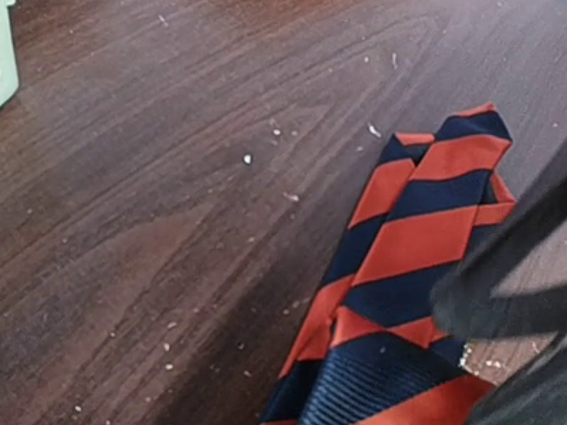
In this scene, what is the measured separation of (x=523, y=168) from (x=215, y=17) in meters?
0.187

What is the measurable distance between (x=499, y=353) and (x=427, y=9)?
241 millimetres

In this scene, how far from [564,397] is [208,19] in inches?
9.42

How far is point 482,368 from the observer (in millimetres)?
172

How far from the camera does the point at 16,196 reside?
164 millimetres

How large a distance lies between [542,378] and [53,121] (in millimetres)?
196

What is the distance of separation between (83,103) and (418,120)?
0.535ft

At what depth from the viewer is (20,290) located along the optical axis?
14.6 cm

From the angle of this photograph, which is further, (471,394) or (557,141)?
(557,141)

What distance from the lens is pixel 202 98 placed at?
21.1 centimetres

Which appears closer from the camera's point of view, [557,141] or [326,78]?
[326,78]

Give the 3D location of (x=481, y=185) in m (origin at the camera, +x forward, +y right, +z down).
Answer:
(0.203, 0.089, -0.013)

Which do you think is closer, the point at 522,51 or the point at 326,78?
the point at 326,78

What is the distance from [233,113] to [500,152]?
0.128 m

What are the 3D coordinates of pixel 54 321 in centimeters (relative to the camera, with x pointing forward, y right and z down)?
(14.4, -7.6, 3.5)

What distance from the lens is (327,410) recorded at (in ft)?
0.324

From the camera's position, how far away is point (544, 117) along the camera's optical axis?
0.278m

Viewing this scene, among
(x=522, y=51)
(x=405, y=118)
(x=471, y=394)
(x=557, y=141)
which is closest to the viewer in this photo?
(x=471, y=394)

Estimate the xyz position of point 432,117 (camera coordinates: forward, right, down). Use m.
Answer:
(0.244, 0.079, -0.051)

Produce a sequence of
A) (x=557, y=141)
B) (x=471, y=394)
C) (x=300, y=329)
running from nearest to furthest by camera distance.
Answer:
(x=471, y=394) → (x=300, y=329) → (x=557, y=141)

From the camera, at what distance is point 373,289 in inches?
6.62

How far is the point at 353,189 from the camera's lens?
20.3 cm

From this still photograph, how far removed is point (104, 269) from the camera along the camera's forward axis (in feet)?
0.518
